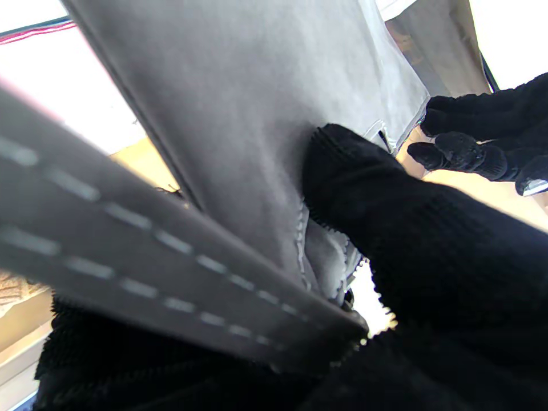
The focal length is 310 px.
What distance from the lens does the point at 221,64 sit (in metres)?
0.084

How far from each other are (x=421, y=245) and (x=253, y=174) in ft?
0.152

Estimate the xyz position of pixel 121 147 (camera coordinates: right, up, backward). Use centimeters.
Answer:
(-26.1, 10.0, -50.8)

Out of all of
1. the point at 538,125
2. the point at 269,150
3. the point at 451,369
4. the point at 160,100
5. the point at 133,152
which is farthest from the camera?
the point at 133,152

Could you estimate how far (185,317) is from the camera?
60 mm

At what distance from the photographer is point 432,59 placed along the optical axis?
0.962m

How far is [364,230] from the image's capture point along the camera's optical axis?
7.5cm

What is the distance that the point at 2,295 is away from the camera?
0.405 metres

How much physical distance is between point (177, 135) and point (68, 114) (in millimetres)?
288

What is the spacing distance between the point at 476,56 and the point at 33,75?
3.802 ft

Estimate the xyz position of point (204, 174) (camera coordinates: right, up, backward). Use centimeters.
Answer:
(-1.9, 0.8, -8.1)

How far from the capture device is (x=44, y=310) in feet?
1.374

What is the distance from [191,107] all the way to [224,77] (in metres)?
0.014

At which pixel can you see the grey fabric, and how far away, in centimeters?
(261,114), 9.4 centimeters

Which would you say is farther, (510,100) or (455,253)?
(510,100)

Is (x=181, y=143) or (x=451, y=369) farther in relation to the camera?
(x=181, y=143)

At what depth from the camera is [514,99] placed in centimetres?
27.4

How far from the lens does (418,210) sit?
0.226 ft
